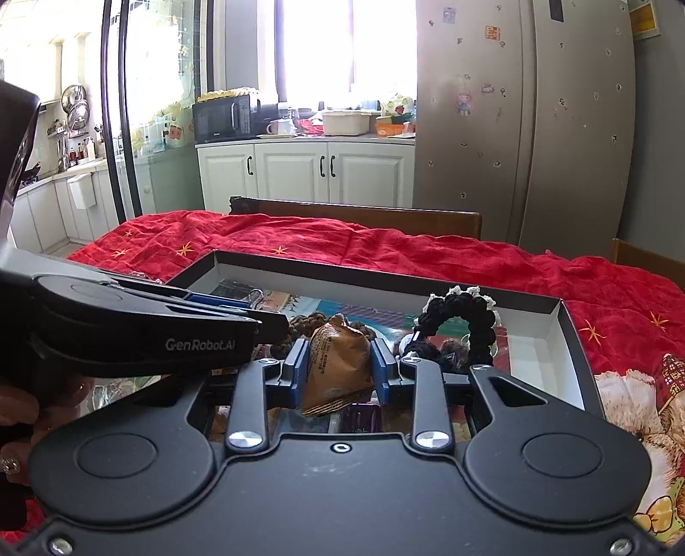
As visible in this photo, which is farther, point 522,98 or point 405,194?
point 405,194

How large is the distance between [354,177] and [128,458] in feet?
5.375

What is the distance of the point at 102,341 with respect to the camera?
6.3 centimetres

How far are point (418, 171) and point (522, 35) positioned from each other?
69.7cm

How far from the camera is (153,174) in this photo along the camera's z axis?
68.49 inches

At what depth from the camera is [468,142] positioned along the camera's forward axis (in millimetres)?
1027

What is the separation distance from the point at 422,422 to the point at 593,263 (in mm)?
413

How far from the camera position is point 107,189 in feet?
6.498

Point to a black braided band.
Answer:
[463, 321]

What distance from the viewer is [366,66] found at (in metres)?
1.716

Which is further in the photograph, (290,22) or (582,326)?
(290,22)

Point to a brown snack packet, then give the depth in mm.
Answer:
(338,368), 130 mm

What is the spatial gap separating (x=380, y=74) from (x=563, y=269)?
1.850 metres

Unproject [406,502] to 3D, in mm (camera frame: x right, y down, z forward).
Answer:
(10, 37, 40)

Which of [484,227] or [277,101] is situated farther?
[277,101]

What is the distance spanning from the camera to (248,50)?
1761 millimetres

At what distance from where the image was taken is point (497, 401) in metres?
0.066

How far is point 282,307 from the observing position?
26.7 cm

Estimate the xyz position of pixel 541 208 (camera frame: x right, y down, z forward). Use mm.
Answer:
(765, -234, 1027)
